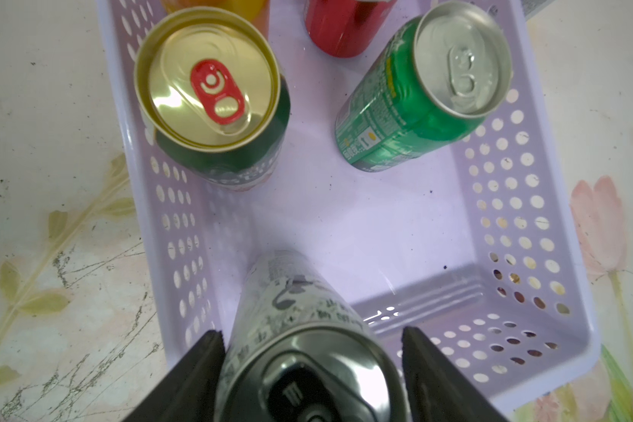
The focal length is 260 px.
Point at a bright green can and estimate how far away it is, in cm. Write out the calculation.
Pixel: (435, 82)
Endpoints: (382, 51), (464, 135)
Size in the image = sqrt((464 - 382)^2 + (135 - 51)^2) = 117 px
Real size: about 5.9 cm
Distance from the camera = focal length * real size / size in the image = 260 * 5.9 / 117 = 13.1 cm
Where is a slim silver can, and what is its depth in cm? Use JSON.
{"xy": [310, 376], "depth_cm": 7.2}
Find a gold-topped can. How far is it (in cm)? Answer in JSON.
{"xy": [209, 82], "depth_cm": 10.1}
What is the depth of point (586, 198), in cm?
28.1
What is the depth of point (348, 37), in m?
0.20
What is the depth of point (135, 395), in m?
0.19
